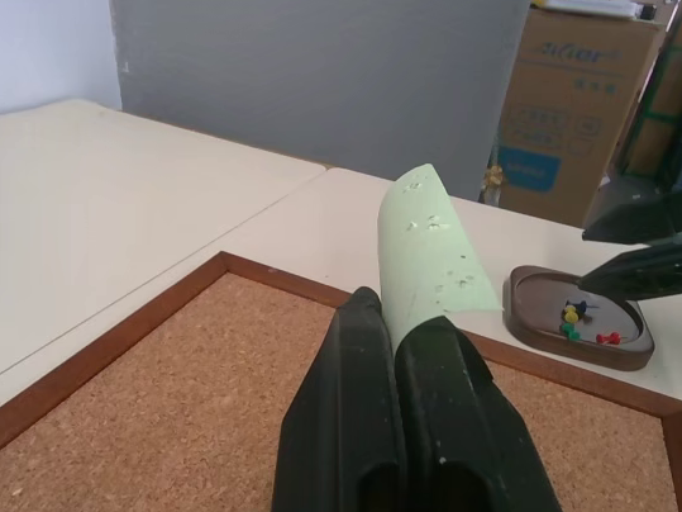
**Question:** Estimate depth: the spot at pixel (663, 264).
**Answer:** 273 mm

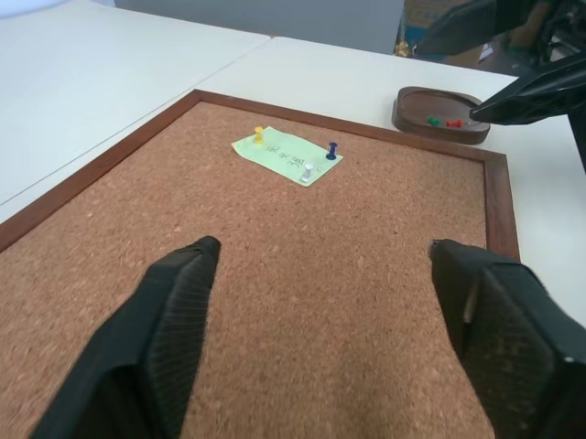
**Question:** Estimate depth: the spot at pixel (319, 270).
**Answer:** 197 mm

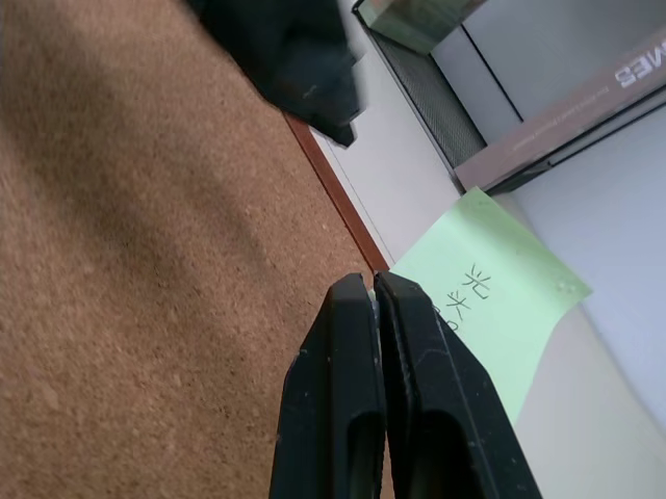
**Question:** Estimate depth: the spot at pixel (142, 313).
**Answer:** 156 mm

